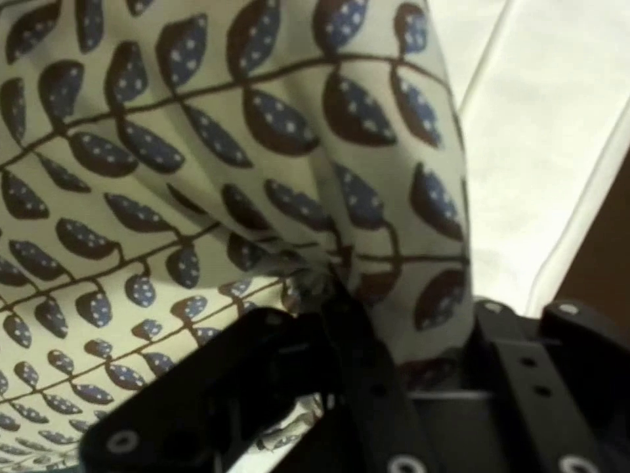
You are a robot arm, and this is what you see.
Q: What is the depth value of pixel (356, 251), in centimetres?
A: 12.3
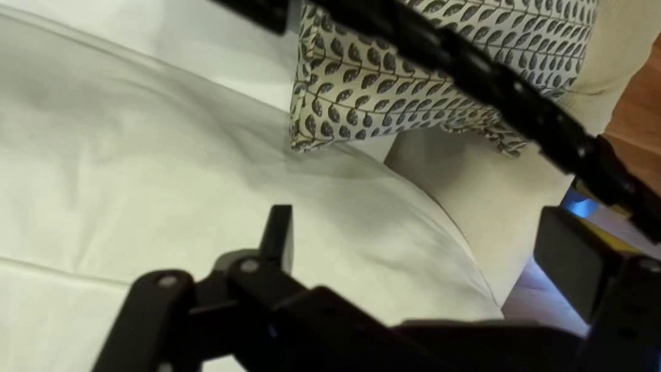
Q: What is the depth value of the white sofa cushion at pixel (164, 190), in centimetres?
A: 44.5
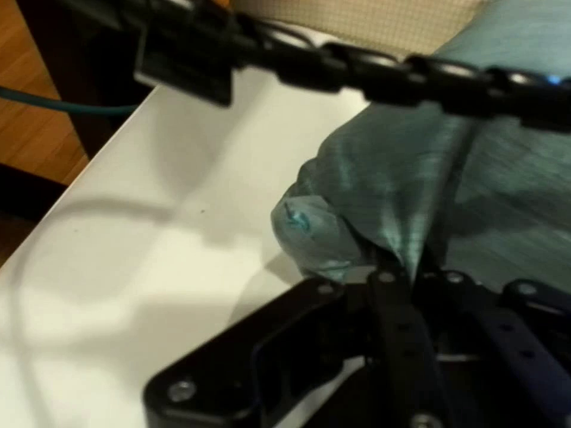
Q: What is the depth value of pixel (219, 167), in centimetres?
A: 31.1
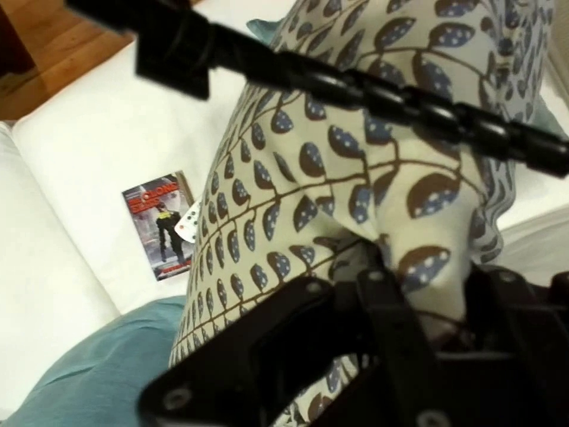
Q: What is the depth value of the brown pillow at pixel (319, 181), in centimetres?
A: 15.3
